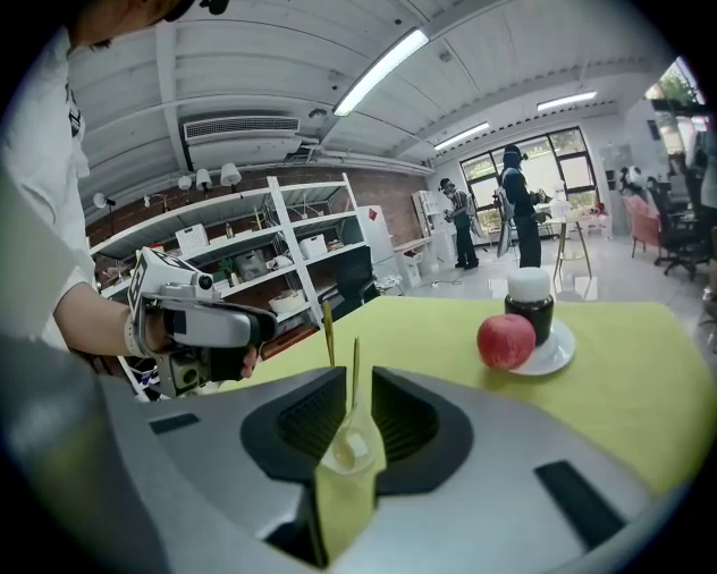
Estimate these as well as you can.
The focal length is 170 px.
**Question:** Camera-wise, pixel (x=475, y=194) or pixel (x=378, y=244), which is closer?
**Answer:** Pixel (x=378, y=244).

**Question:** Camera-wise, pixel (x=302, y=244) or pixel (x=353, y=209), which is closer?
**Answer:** Pixel (x=302, y=244).

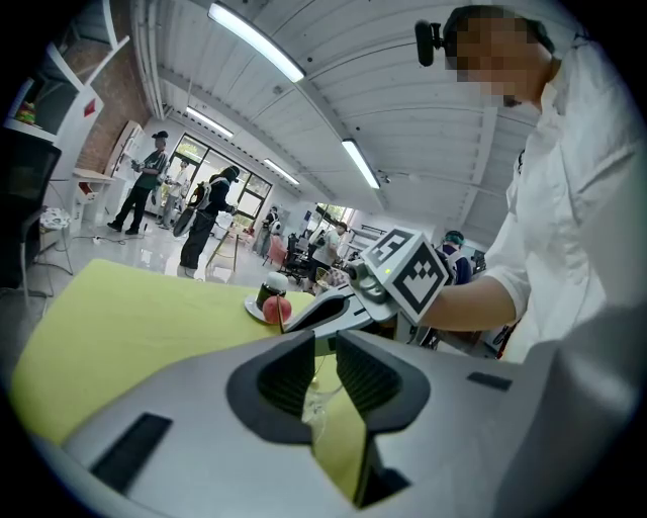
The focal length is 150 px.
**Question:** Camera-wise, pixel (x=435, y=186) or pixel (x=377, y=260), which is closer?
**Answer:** Pixel (x=377, y=260).

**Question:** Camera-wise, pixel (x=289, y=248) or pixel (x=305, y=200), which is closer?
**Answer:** Pixel (x=289, y=248).

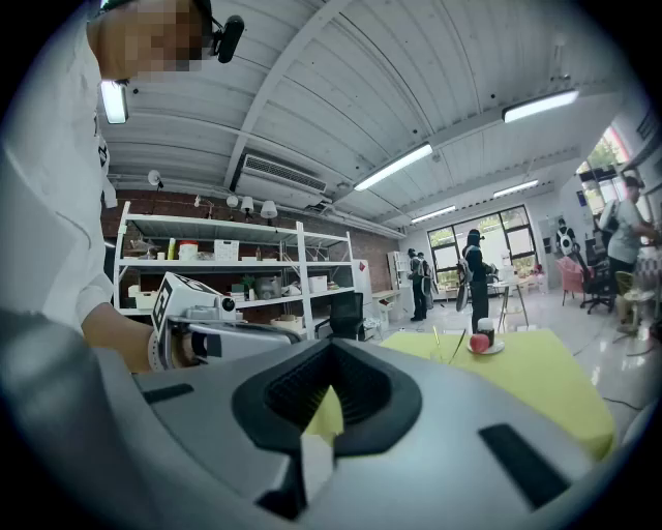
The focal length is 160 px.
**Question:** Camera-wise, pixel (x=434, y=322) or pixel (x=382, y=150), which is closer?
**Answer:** Pixel (x=382, y=150).

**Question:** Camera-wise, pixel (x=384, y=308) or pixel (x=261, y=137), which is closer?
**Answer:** Pixel (x=261, y=137).

